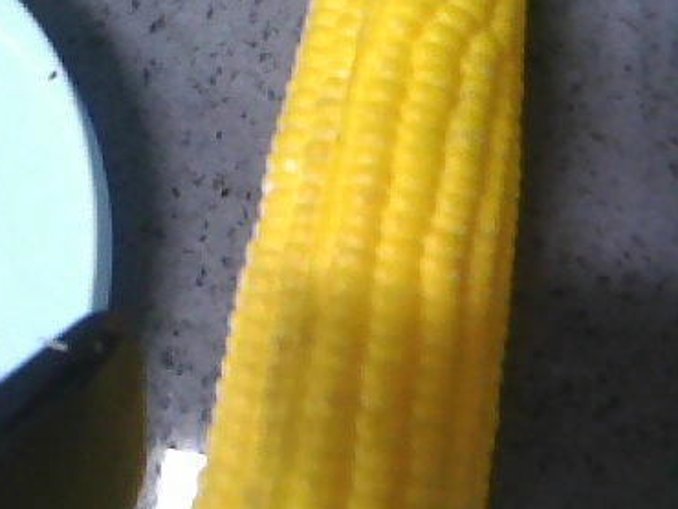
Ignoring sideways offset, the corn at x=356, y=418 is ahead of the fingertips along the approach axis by 2.2 cm.
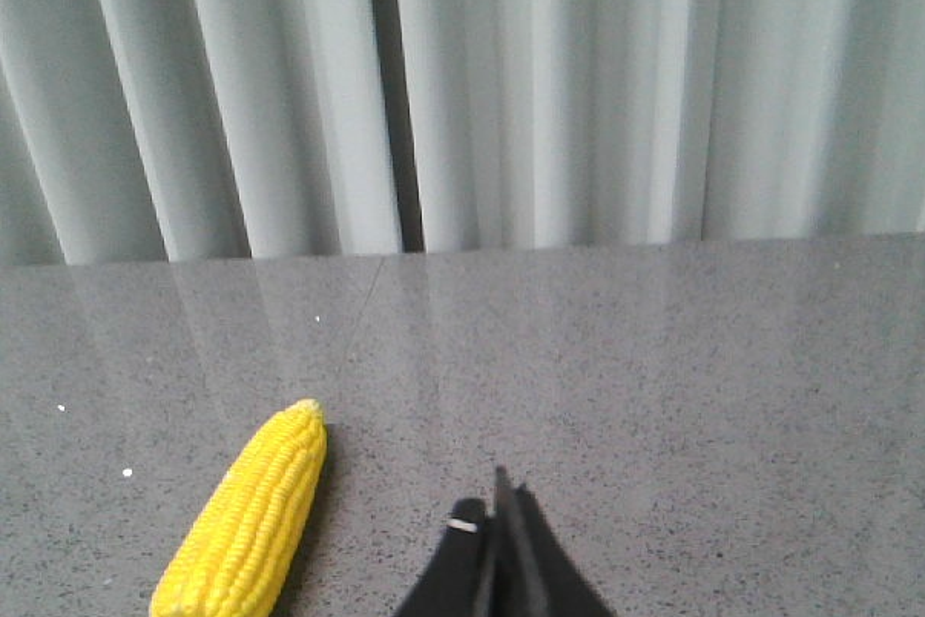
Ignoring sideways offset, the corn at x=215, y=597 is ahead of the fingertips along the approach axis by 17.1 cm.
